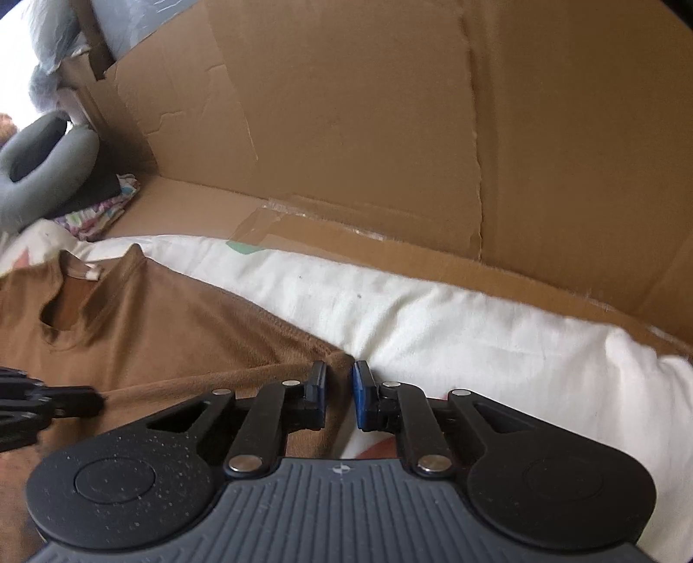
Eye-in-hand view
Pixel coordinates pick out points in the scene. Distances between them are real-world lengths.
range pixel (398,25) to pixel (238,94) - 0.165 m
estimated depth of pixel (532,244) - 0.153 m
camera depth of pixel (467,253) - 0.192 m
